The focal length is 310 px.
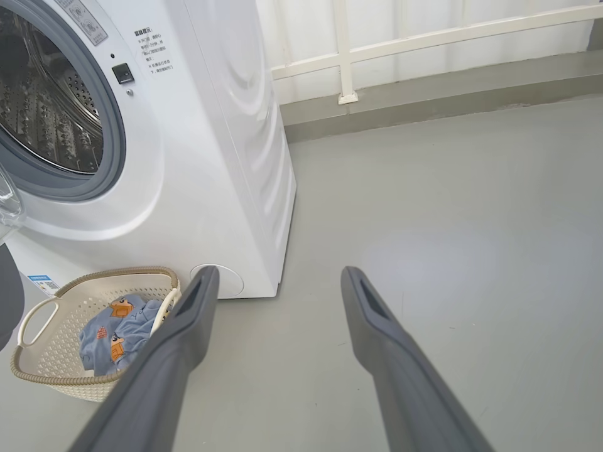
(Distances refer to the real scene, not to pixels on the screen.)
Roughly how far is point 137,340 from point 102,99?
353mm

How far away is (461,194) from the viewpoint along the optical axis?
2.437 ft

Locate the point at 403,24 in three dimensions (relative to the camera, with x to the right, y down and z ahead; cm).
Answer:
(32.4, -64.0, 100.9)

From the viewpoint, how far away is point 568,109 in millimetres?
935

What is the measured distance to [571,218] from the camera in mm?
622

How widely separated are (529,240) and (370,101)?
705 mm

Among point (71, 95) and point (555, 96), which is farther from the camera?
point (555, 96)

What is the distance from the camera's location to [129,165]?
0.436 meters

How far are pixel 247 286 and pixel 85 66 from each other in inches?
16.19

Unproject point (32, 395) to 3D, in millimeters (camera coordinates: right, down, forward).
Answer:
(-513, 326, 533)

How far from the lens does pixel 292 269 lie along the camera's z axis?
25.92 inches

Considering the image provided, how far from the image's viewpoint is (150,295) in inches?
23.07

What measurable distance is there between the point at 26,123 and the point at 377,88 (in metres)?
1.092

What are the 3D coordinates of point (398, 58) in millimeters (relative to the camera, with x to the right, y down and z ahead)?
(347, -600, 1143)

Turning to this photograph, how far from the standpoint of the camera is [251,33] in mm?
541

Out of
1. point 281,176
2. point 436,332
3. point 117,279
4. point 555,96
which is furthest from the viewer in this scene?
point 555,96

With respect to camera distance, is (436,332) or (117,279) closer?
(436,332)

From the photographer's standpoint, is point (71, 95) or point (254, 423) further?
point (71, 95)

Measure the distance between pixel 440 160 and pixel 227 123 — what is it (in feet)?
2.149

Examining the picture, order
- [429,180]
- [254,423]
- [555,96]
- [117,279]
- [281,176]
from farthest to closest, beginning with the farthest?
[555,96] → [429,180] → [281,176] → [117,279] → [254,423]

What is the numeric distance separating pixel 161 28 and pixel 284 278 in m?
0.476

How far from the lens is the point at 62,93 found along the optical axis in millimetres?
553

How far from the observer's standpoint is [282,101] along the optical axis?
1.210 meters
